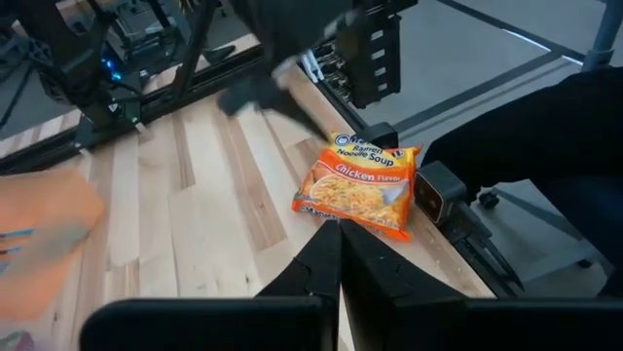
What depth would a depth sensor at the camera report for pixel (35, 59) in m? Digits only.
0.448
How much distance lies between pixel (591, 52) and pixel (35, 59), point to point in m? Digits only.
1.144
Determine the distance from pixel (152, 277) to pixel (565, 69). Use m. Digits only.
2.157
What is the distance between the camera and pixel (440, 67) in m? Digits only.
1.962
Camera-wise, pixel (583, 53) or pixel (152, 277), which is closer?
pixel (152, 277)
Taking pixel (177, 184) as the reference, how far behind it is pixel (565, 69) in depth in m? Digits only.
1.224
the depth at pixel (591, 52) in m? Digits only.
0.772
